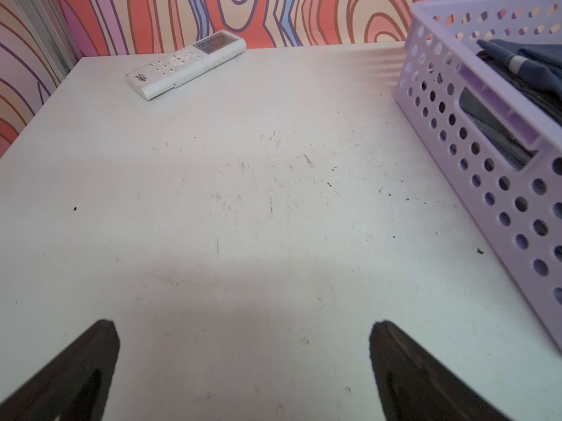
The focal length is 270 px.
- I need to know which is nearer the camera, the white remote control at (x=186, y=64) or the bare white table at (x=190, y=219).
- the bare white table
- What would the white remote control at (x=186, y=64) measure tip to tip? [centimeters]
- 15.6 cm
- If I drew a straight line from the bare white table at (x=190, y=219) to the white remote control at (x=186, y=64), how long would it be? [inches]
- 8.2 in
